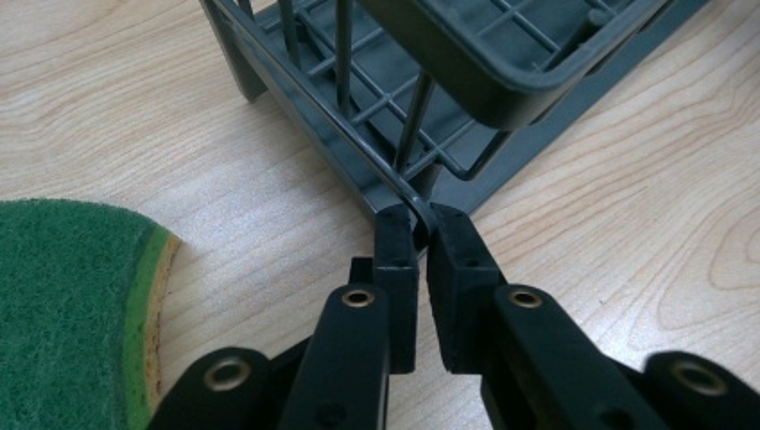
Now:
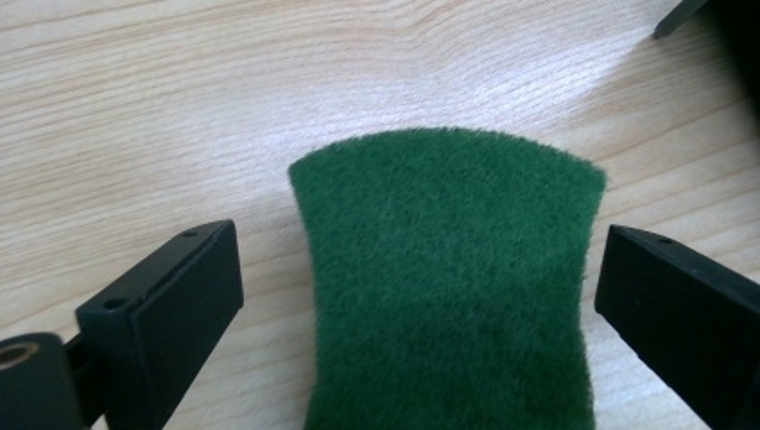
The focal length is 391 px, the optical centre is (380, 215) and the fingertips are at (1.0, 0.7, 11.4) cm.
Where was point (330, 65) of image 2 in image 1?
out of view
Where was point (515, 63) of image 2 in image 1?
[134, 137]
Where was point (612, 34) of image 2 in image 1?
[218, 104]
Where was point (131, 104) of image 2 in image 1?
out of view
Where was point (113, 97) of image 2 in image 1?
out of view
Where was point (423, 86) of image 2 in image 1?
[47, 169]
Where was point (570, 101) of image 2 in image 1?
[183, 160]
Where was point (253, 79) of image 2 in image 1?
out of view
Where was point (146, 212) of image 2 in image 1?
out of view
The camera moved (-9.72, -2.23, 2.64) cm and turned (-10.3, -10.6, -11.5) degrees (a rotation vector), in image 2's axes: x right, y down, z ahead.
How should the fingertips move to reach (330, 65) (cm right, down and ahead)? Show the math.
Same point in image 1: out of view, so can't triangulate
Depth by eye ≈ 12.5 cm
Right of the camera = (x − centre x) × depth ÷ focal length = (330 − 380) × 12.5 ÷ 391 = -1.6 cm
Down from the camera = (y − centre y) × depth ÷ focal length = (65 − 215) × 12.5 ÷ 391 = -4.8 cm
From the fingertips = (right, down, depth) − fingertips = (-1.6, -4.8, 12.5) − (1.0, 0.7, 11.4) = (-2.6, -5.5, 1.1) cm
Between the fingers? no
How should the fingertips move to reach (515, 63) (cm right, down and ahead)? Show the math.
Same point in image 1: (134, 137)
Lens distortion: small
Without the rotation = (134, 137) rotated by (10.3, 10.6, 11.5) degrees = (240, 31)
Disparity in x = 240 − 515 = -275 px
Pixels from centre = 240 − 380 = -140 px
Depth = (focal length × move right − pixels from centre × move ahead) ÷ disparity = (391 × (-9.72) − (-140) × 2.64) ÷ (-275) = (-3800.52 − (-369.6)) ÷ (-275) = -3430.92 ÷ (-275) = 12.5 cm
Right of the camera = (x − centre x) × depth ÷ focal length = (515 − 380) × 12.5 ÷ 391 = 4.3 cm
Down from the camera = (y − centre y) × depth ÷ focal length = (63 − 215) × 12.5 ÷ 391 = -4.9 cm
From the fingertips = (right, down, depth) − fingertips = (4.3, -4.9, 12.5) − (1.0, 0.7, 11.4) = (3.3, -5.6, 1.1) cm
Between the fingers? no
